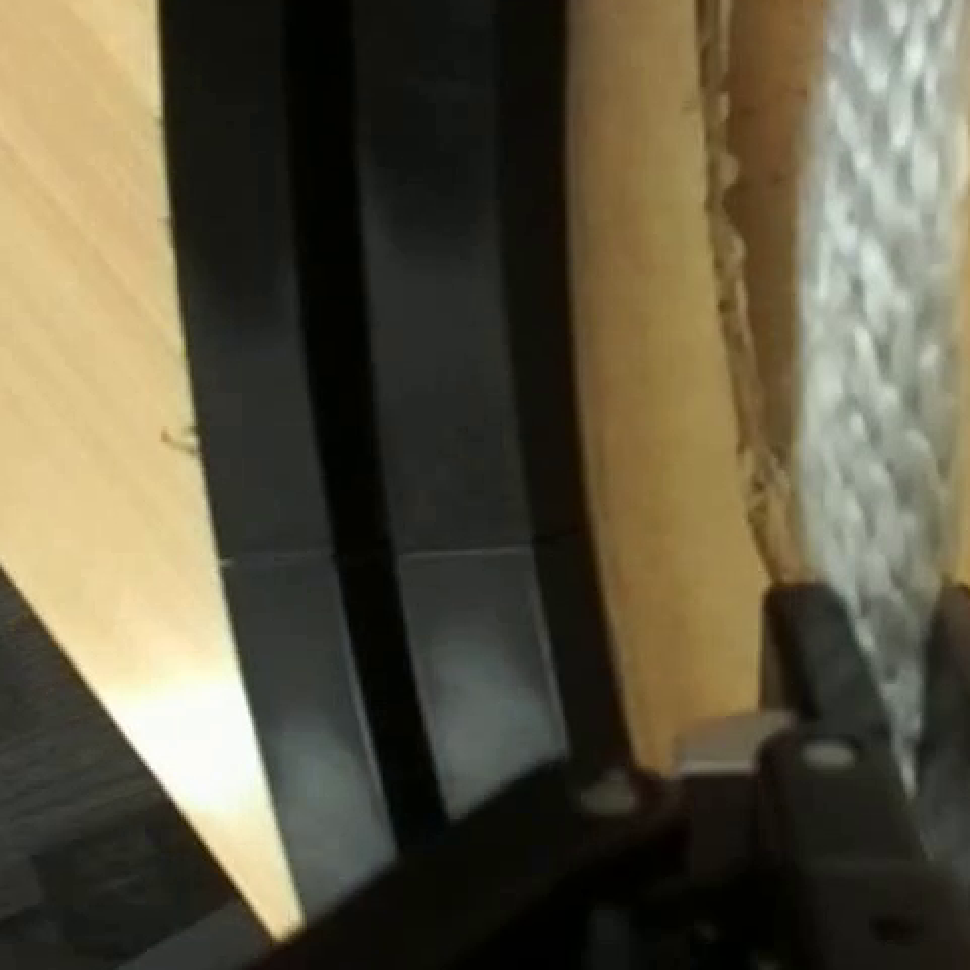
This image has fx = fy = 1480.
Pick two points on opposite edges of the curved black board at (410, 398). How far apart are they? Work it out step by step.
Real size ≈ 6.3 cm
Opposite edges: (194, 414), (570, 387)
Size in the image = sqrt((570 - 194)^2 + (414 - 387)^2) = 377 px
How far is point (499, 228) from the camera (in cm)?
21.6
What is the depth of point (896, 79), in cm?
14.2
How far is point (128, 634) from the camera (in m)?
0.372
